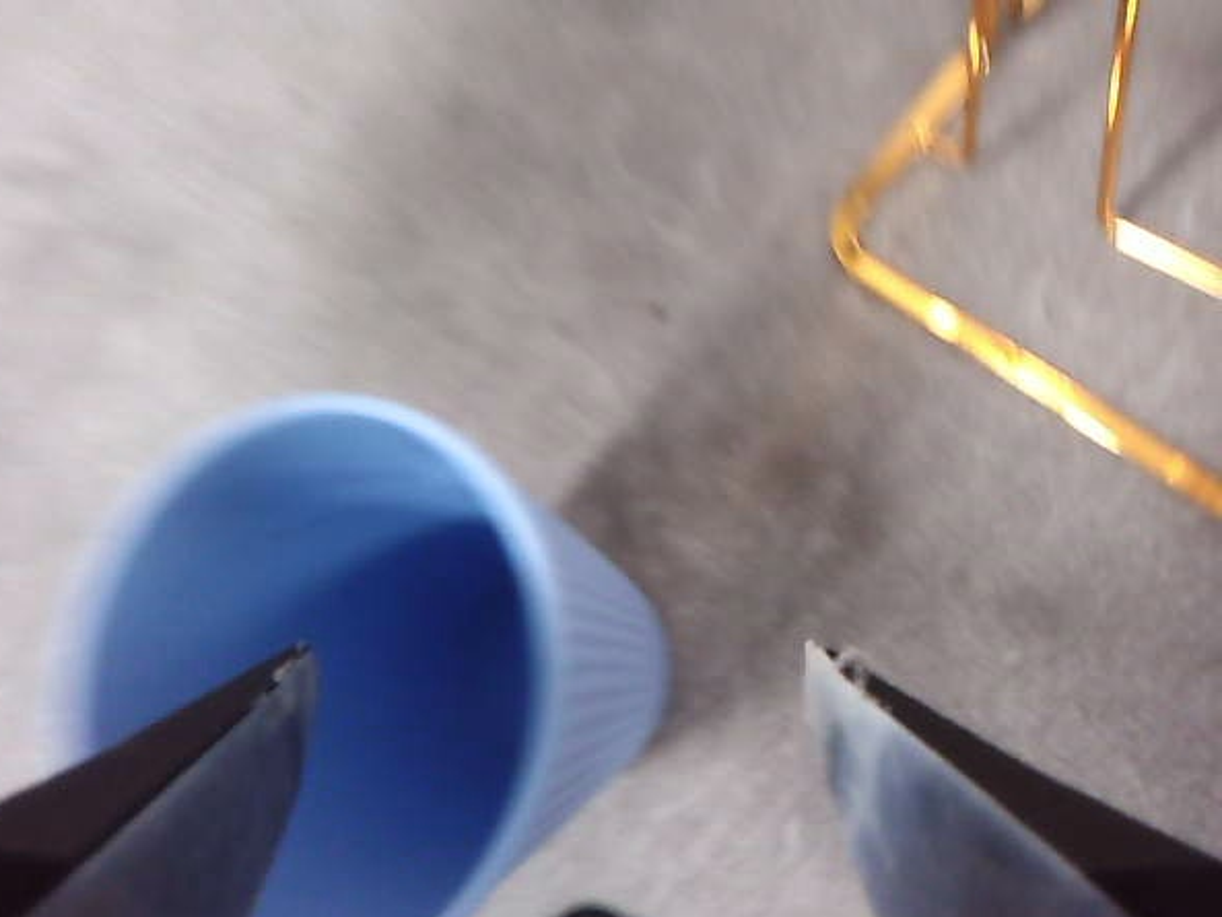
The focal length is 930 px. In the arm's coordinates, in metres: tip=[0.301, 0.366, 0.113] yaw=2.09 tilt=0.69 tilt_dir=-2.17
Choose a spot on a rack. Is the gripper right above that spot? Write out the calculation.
Rack: pixel (1016, 363)
Where the gripper would land: (586, 714)
Gap right in the picture ≈ 0.068 m
Gap up in the picture ≈ 0.079 m
Picture right, in the arm's axes = (cos(yaw), sin(yaw)) = (cos(2.09), sin(2.09)) = (-0.496, 0.868)
Picture up, in the arm's axes = (-sin(yaw), cos(yaw)) = (-0.868, -0.496)
Move = gap right × picture right + gap up × picture up = 0.068 × (-0.496, 0.868) + 0.079 × (-0.868, -0.496) = (-0.102, 0.020) m
New position = tip + move = (0.301, 0.366) + (-0.102, 0.020) = (0.199, 0.386) m
Length of the move = √((-0.102)² + 0.020²) = 0.104 m
Lined up (within 0.02 m)? 0.104 ≥ 0.02, so no
